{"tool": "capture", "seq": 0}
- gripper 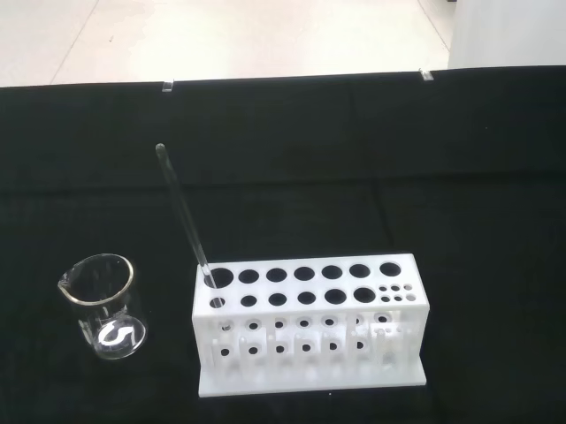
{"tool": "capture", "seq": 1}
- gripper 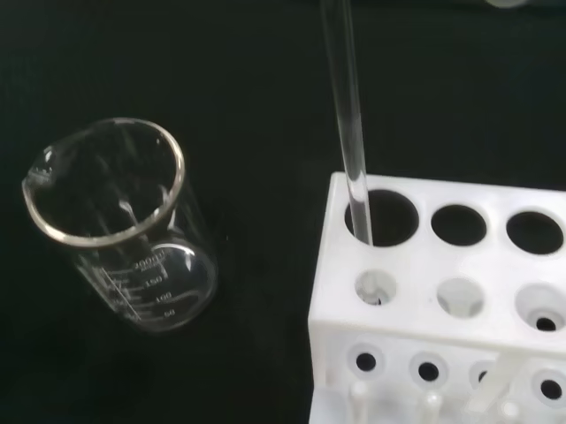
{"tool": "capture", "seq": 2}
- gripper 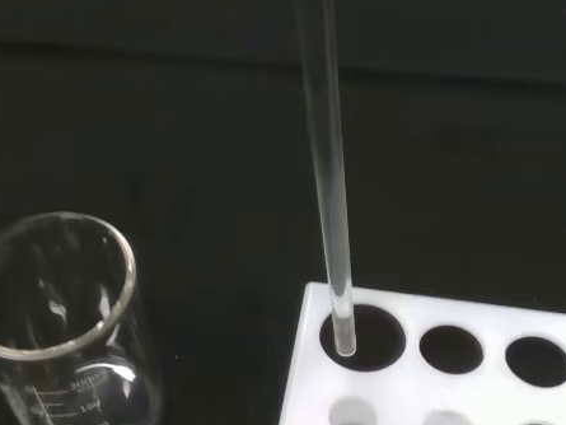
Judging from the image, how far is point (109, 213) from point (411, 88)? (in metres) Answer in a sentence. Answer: The distance from point (109, 213) to point (411, 88) is 0.210 meters.
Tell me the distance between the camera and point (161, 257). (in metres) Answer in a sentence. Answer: The depth of point (161, 257) is 0.417 meters.
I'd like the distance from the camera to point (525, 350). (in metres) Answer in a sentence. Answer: Looking through the camera, point (525, 350) is about 0.276 meters away.
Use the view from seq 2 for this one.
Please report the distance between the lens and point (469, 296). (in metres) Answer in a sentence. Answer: From the lens, point (469, 296) is about 0.397 meters away.
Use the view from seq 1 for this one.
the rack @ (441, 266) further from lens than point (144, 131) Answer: No.
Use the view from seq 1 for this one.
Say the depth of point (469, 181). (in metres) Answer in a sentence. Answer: Looking through the camera, point (469, 181) is about 0.336 meters away.
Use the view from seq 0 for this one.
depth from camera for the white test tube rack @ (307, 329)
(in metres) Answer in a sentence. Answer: The white test tube rack @ (307, 329) sits 0.543 meters from the camera.
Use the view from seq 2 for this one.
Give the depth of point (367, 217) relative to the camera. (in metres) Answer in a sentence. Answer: Judging by eye, point (367, 217) is 0.434 meters from the camera.
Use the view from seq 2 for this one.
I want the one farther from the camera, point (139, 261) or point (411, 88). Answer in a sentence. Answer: Of point (139, 261) and point (411, 88), the one sitting further away is point (411, 88).
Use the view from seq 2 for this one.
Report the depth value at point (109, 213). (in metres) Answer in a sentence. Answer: The range from the camera to point (109, 213) is 0.440 meters.
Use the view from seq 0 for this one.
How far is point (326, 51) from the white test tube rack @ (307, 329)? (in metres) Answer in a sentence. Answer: The 3D distance between point (326, 51) and the white test tube rack @ (307, 329) comes to 2.586 meters.
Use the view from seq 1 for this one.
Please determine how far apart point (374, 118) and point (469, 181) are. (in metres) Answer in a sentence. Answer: The segment joining point (374, 118) and point (469, 181) has a length of 0.078 meters.
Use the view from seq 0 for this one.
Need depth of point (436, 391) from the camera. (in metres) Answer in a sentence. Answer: Judging by eye, point (436, 391) is 0.548 meters from the camera.
